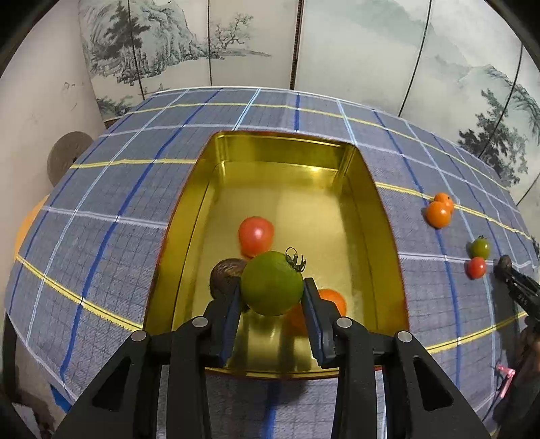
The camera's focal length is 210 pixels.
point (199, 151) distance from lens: 27.7cm
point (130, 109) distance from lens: 100.3cm
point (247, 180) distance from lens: 24.0cm
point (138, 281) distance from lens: 16.3cm
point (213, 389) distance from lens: 11.8cm
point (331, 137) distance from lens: 32.0cm
